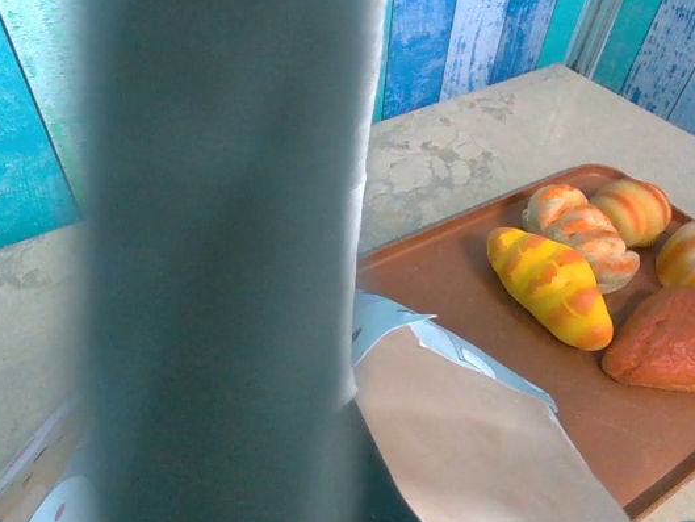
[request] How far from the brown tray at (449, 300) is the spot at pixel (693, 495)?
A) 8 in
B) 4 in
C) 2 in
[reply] A)
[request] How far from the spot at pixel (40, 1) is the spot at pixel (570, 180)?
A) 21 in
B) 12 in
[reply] A)
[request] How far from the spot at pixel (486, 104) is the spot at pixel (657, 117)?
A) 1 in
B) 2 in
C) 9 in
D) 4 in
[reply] C)
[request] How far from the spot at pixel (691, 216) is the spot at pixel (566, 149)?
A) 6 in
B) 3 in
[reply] A)
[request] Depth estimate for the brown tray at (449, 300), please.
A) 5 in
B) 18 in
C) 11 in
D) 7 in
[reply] B)
